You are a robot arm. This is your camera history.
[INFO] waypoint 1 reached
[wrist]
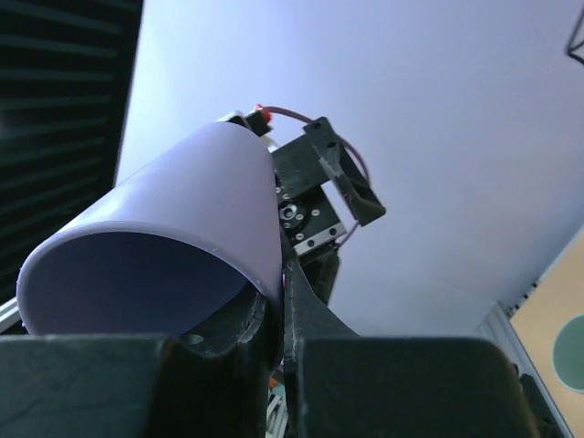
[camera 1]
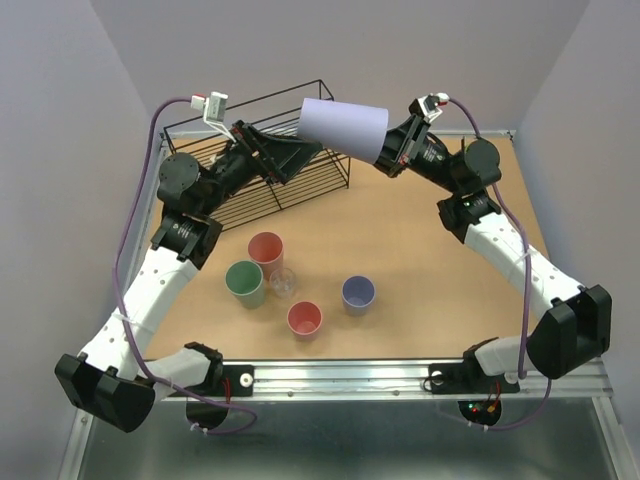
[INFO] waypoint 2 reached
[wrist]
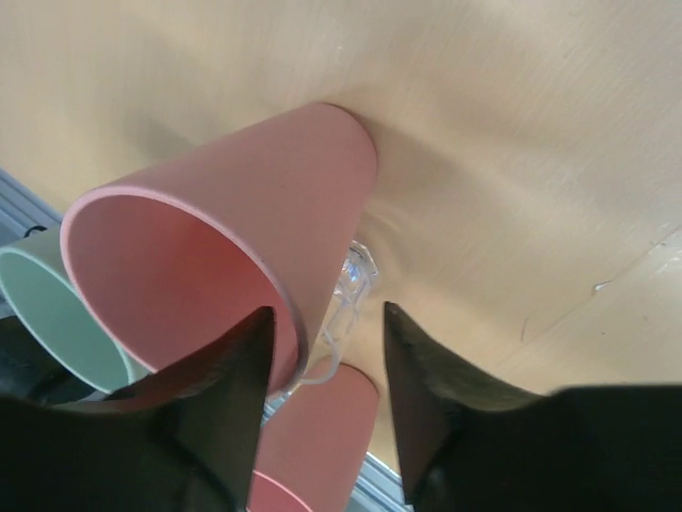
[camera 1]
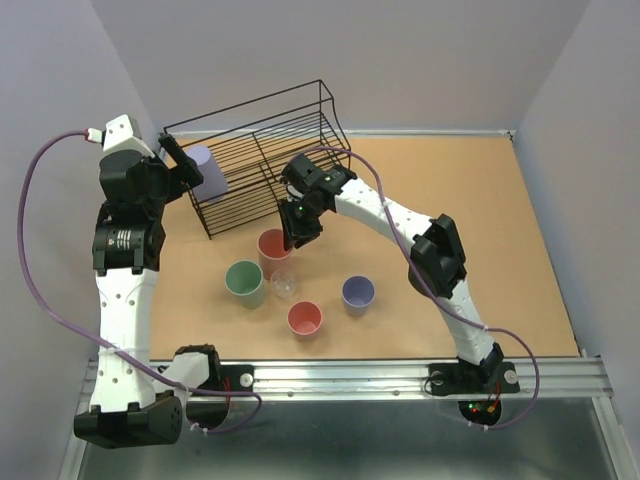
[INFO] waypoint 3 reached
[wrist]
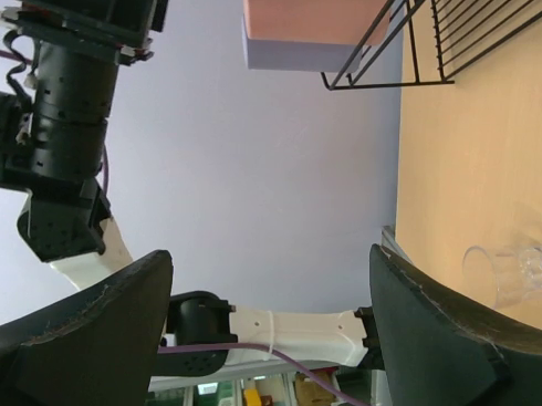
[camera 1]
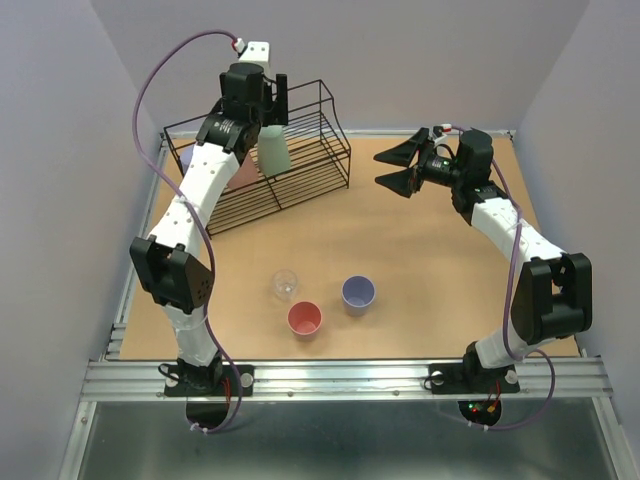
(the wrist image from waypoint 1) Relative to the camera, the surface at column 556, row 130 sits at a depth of 613 millimetres.
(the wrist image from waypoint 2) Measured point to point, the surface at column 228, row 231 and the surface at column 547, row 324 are 180 millimetres apart.
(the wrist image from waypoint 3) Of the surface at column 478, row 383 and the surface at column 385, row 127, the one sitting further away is the surface at column 385, row 127.
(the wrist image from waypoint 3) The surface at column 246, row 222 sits 859 millimetres from the camera.
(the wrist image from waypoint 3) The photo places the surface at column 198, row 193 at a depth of 825 millimetres.
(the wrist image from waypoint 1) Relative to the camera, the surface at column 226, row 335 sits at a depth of 76 millimetres.
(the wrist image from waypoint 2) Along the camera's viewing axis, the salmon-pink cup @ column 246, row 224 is 108 millimetres out.
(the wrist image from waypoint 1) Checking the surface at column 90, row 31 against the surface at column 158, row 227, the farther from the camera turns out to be the surface at column 90, row 31.
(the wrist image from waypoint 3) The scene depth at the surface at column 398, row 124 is 804 millimetres.
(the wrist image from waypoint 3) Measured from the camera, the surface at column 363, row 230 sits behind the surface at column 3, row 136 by 558 millimetres.
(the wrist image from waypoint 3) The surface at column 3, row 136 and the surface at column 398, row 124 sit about 651 millimetres from each other.
